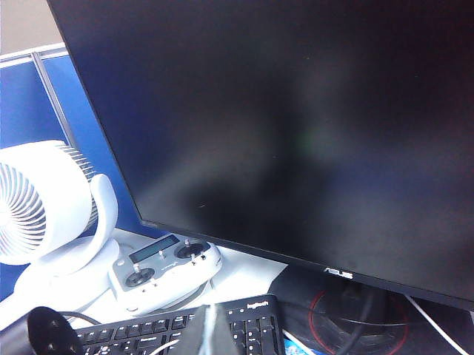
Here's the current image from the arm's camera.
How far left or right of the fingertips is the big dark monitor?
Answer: 5.1 centimetres to the right.
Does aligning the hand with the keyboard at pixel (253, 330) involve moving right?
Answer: Yes.
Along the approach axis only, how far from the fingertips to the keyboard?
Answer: Roughly 20.5 centimetres.
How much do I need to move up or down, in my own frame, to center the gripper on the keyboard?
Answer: 31.4 centimetres down.
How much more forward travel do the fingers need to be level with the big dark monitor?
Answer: Roughly 20.3 centimetres.
